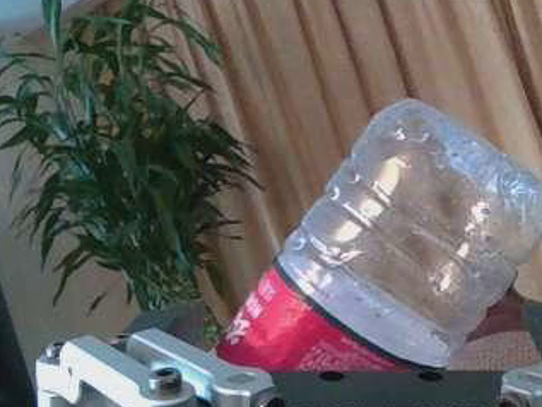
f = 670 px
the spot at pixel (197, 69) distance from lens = 2.71 m.
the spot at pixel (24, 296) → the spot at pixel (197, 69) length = 1.11 m.
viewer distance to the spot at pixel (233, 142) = 2.19 m.
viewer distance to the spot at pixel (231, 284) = 2.83 m.
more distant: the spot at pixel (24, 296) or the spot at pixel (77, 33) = The spot at pixel (24, 296).
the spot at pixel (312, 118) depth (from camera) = 2.51 m.
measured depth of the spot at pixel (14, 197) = 2.80 m.
